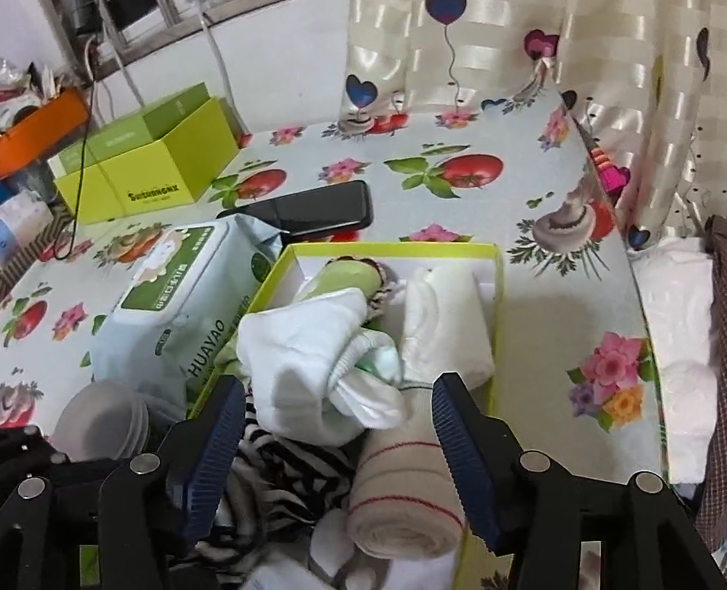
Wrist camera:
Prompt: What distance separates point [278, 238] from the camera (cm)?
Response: 32.2 centimetres

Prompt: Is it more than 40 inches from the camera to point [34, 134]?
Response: nope

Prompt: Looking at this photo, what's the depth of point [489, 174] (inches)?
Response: 14.5 inches

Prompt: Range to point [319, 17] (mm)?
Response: 433 millimetres

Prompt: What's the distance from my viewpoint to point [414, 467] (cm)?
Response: 14.0 centimetres

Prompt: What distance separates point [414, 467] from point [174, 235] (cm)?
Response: 24.4 centimetres

